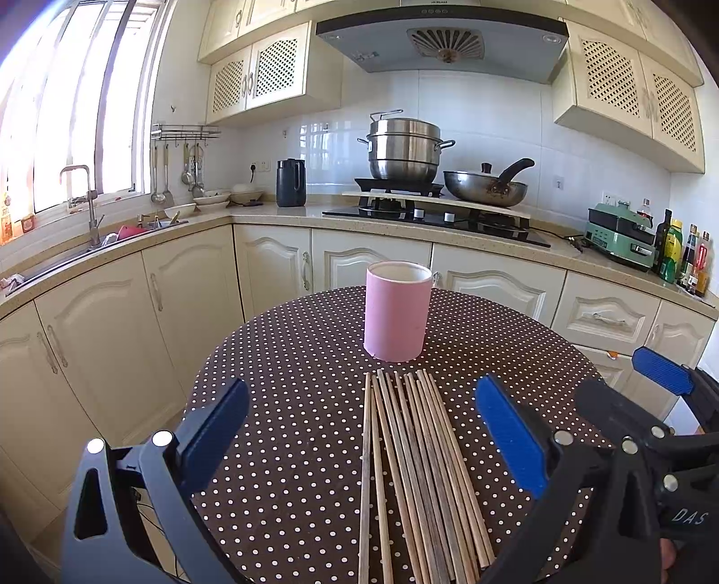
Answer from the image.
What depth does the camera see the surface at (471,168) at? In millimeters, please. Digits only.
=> 1109
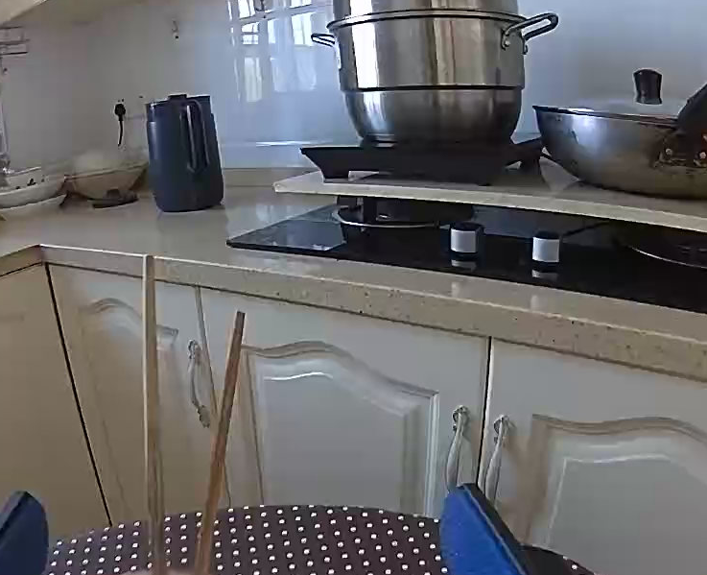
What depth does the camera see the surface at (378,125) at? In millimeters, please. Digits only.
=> 813
